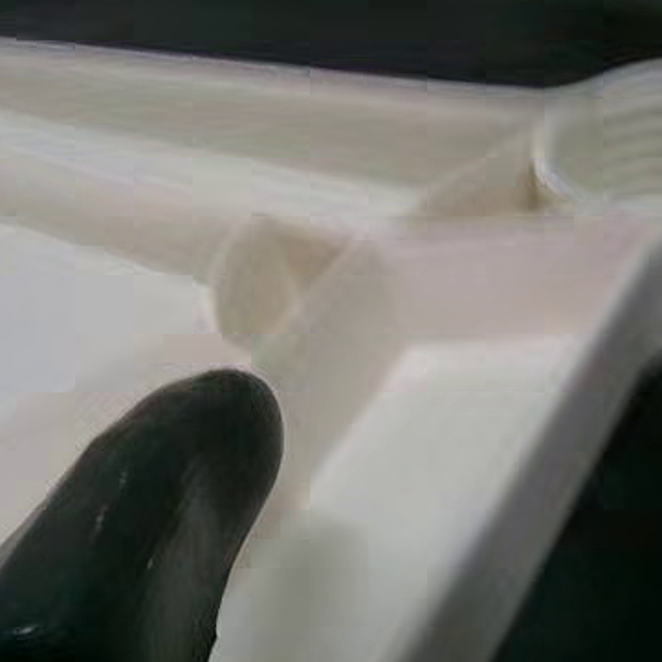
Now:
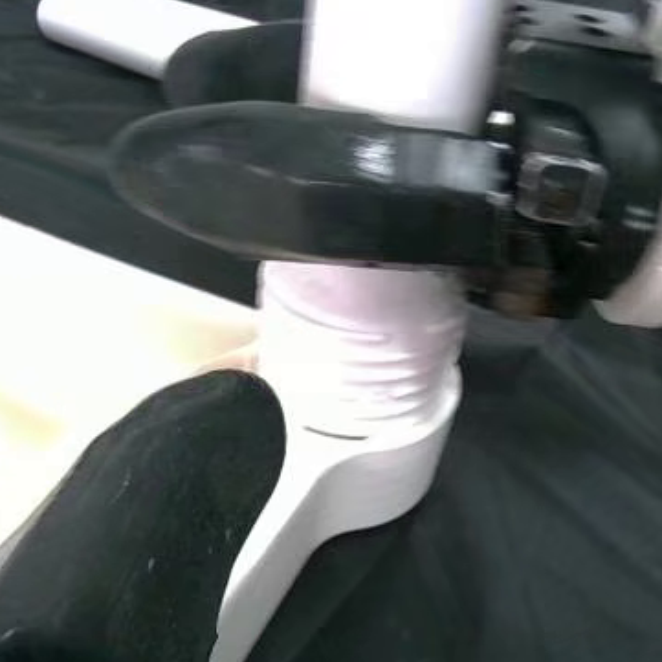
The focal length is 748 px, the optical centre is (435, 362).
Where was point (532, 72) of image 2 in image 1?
out of view
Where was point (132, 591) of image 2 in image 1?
on the gripper
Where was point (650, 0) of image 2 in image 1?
out of view
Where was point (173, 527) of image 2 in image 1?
on the gripper
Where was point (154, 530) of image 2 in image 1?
on the gripper
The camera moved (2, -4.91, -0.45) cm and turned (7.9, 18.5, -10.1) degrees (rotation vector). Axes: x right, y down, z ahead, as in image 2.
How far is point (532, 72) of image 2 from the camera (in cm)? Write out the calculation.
Match in image 1: out of view, so can't triangulate
Depth ≈ 13.1 cm
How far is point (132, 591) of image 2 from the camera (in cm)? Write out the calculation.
Match in image 1: it moves with the camera, so can't triangulate
Depth ≈ 6.2 cm
